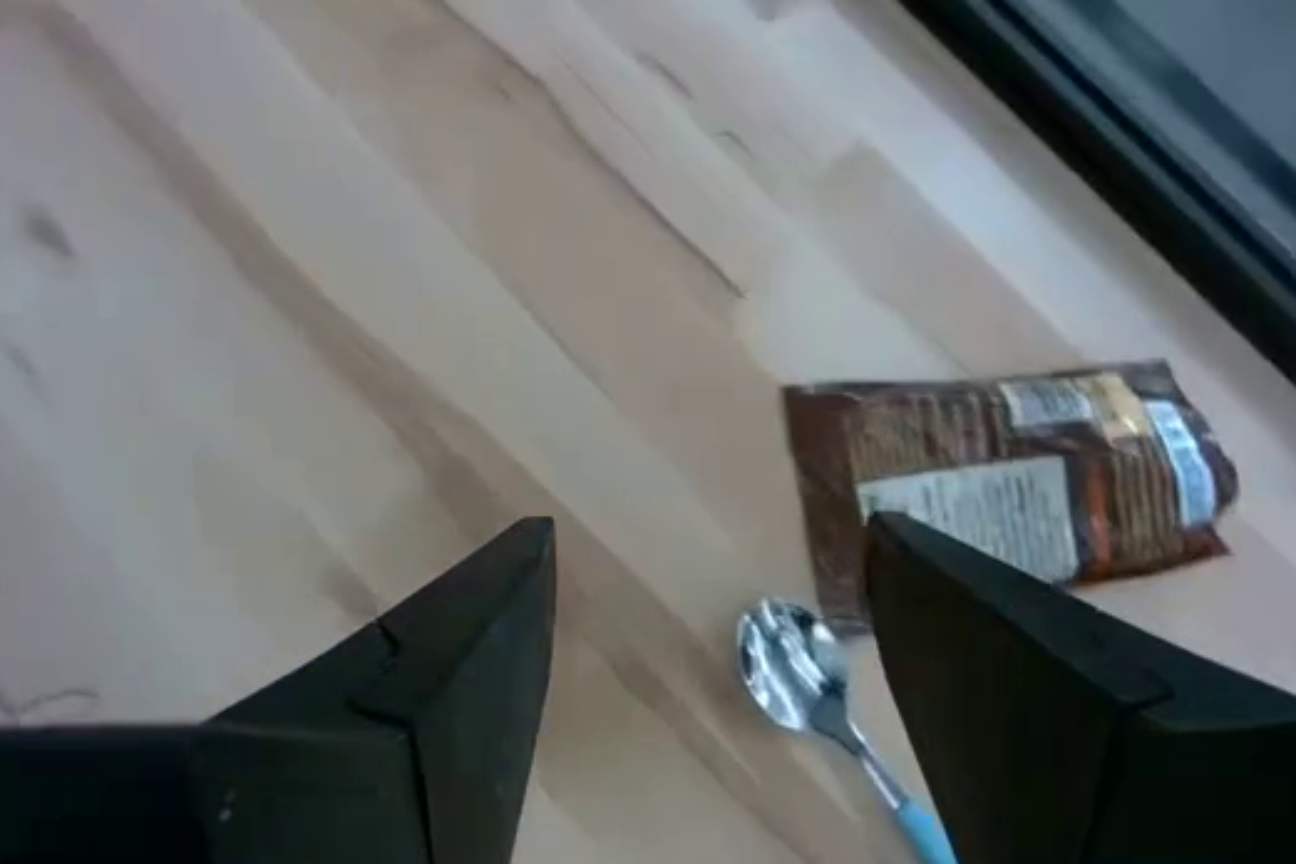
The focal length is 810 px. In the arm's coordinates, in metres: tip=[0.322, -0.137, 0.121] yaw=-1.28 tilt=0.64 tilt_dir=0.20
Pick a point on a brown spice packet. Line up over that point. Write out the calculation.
Brown spice packet: pixel (1066, 468)
Going straight down, the gripper lands at: (655, 609)
Error right in the picture ~ 0.127 m
Error up in the picture ~ 0.043 m
Picture right, in the arm's axes = (cos(yaw), sin(yaw)) = (cos(-1.28), sin(-1.28)) = (0.287, -0.958)
Picture up, in the arm's axes = (-sin(yaw), cos(yaw)) = (0.958, 0.287)
Move = error right * picture right + error up * picture up = 0.127 * (0.287, -0.958) + 0.043 * (0.958, 0.287) = (0.078, -0.109) m
Target = tip + move = (0.322, -0.137) + (0.078, -0.109) = (0.400, -0.246) m
Distance to move = sqrt(0.078**2 + (-0.109)**2) = 0.134 m
Lined up before the move (within 0.02 m)? 0.134 >= 0.02, so no
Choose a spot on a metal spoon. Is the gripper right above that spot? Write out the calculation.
Metal spoon: pixel (790, 654)
Going straight down, the gripper lands at: (655, 609)
Error right in the picture ~ 0.041 m
Error up in the picture ~ -0.012 m
Picture right, in the arm's axes = (cos(yaw), sin(yaw)) = (cos(-1.28), sin(-1.28)) = (0.287, -0.958)
Picture up, in the arm's axes = (-sin(yaw), cos(yaw)) = (0.958, 0.287)
Move = error right * picture right + error up * picture up = 0.041 * (0.287, -0.958) + (-0.012) * (0.958, 0.287) = (0.000, -0.043) m
Target = tip + move = (0.322, -0.137) + (0.000, -0.043) = (0.322, -0.180) m
Distance to move = sqrt(0.000**2 + (-0.043)**2) = 0.043 m
Lined up (within 0.02 m)? 0.043 >= 0.02, so no
